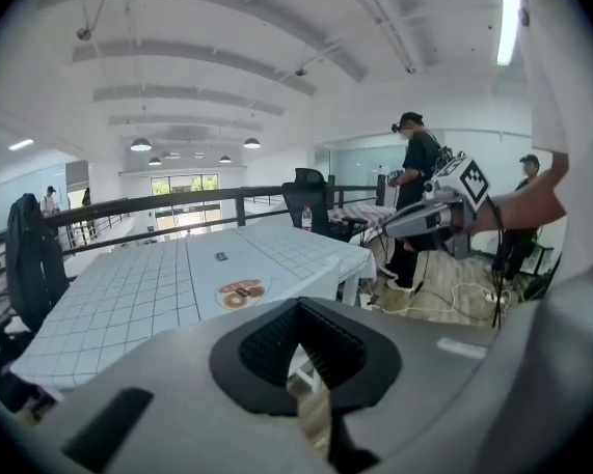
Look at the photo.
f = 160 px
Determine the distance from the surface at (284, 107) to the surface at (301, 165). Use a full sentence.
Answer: The distance separating the surface at (284, 107) and the surface at (301, 165) is roughly 1.83 meters.
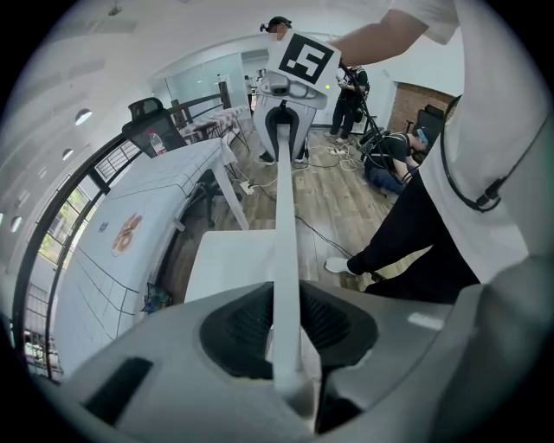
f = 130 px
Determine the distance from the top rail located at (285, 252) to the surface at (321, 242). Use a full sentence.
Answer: The distance separating the top rail located at (285, 252) and the surface at (321, 242) is roughly 0.97 meters.
